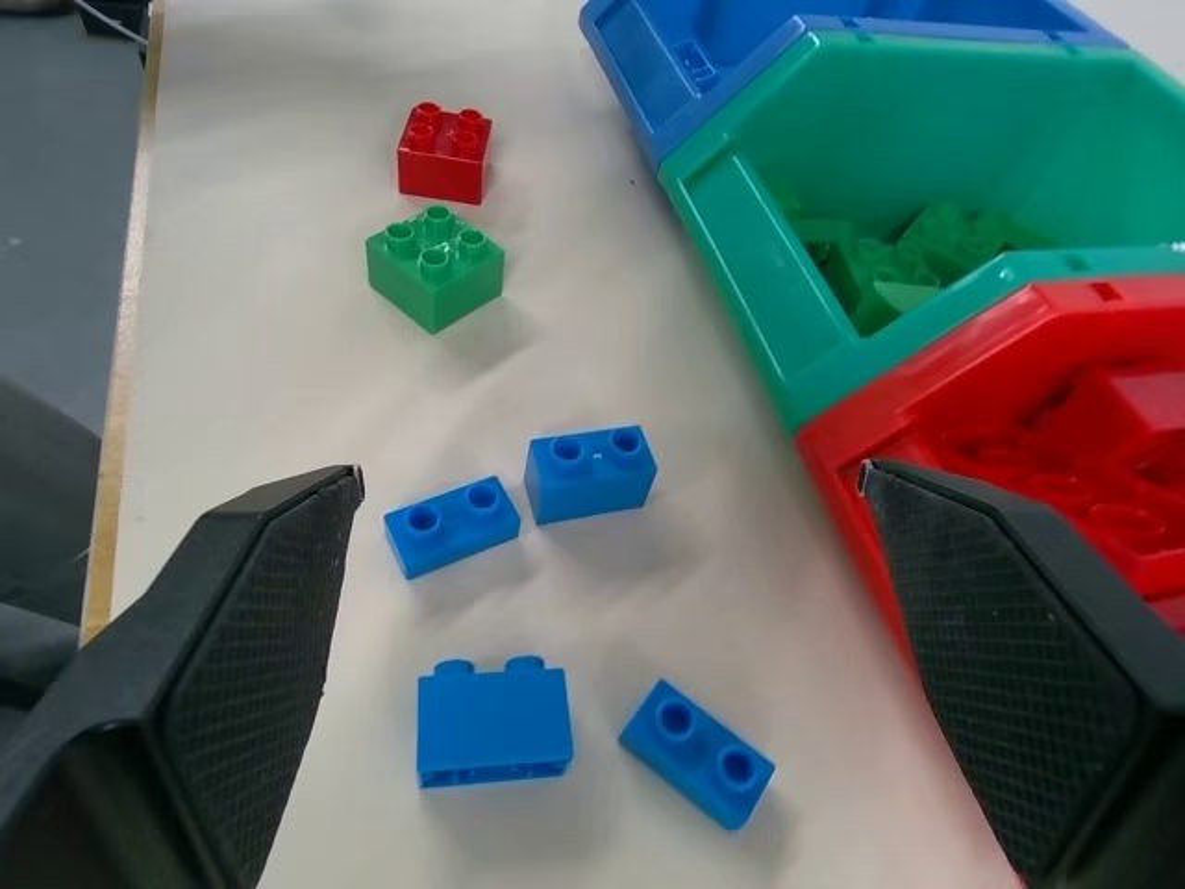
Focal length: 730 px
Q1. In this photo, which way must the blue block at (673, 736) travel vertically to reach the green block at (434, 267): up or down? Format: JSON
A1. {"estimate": "up"}

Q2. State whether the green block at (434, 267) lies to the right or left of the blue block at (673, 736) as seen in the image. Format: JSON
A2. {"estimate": "left"}

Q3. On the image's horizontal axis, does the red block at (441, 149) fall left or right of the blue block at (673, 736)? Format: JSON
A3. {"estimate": "left"}

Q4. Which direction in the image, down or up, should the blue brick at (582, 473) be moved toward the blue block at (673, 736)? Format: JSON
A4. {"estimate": "down"}

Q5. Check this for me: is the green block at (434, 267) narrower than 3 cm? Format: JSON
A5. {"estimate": false}

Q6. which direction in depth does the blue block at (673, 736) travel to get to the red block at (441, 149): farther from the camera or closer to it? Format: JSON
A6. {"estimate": "farther"}

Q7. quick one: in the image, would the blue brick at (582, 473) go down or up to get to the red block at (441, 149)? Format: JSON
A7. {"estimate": "up"}

